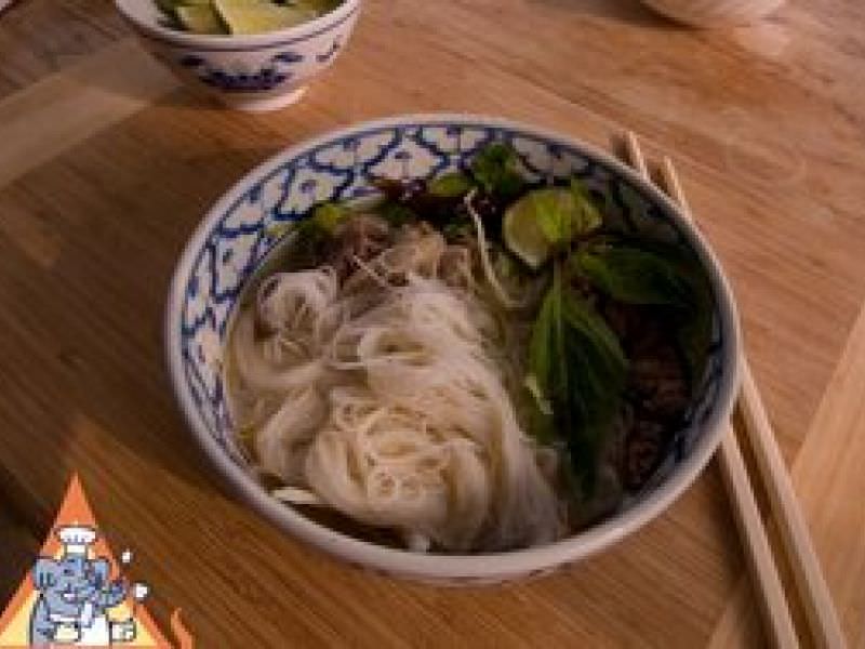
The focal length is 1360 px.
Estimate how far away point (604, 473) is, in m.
0.462
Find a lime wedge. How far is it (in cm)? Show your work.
Pixel: (530, 225)
Edge pixels: (518, 256), (549, 189)
Apparent size = sqrt((549 - 518)**2 + (256 - 189)**2) = 74 px
True size ~ 2.8 cm
Distance from the camera = focal length * true size / apparent size = 1360 * 2.8 / 74 = 51.5 cm
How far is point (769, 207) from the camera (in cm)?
57.2
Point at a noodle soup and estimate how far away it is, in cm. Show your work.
Pixel: (467, 361)
Edge pixels: (229, 392), (709, 327)
Apparent size = sqrt((709 - 229)**2 + (392 - 327)**2) = 484 px
True size ~ 17.3 cm
Distance from the camera = focal length * true size / apparent size = 1360 * 17.3 / 484 = 48.6 cm
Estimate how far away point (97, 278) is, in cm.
53.8
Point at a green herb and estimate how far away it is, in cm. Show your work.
Pixel: (576, 373)
Edge pixels: (559, 263), (591, 490)
Apparent size = sqrt((591 - 559)**2 + (490 - 263)**2) = 229 px
True size ~ 8.1 cm
Distance from the camera = focal length * true size / apparent size = 1360 * 8.1 / 229 = 48.1 cm
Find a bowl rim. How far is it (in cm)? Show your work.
Pixel: (502, 558)
Edge pixels: (169, 359), (727, 415)
Apparent size = sqrt((727 - 169)**2 + (415 - 359)**2) = 561 px
True size ~ 17.0 cm
Distance from the camera = focal length * true size / apparent size = 1360 * 17.0 / 561 = 41.2 cm
